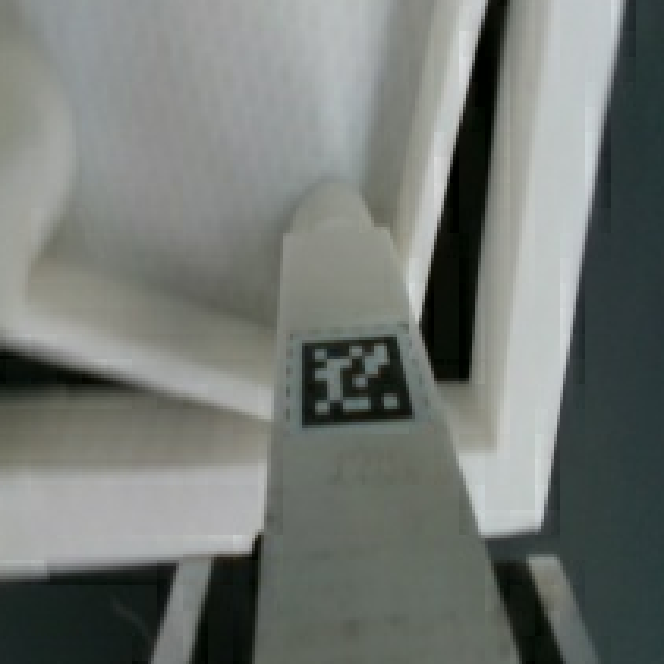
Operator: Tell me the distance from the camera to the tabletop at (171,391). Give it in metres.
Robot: 0.177
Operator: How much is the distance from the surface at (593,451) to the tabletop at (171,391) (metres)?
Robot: 0.169
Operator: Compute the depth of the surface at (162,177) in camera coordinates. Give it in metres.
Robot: 0.166
